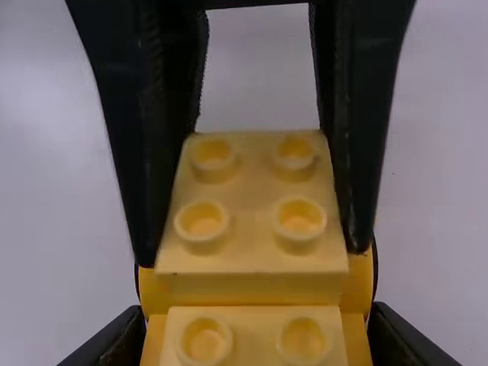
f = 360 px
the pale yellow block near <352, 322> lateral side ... Right
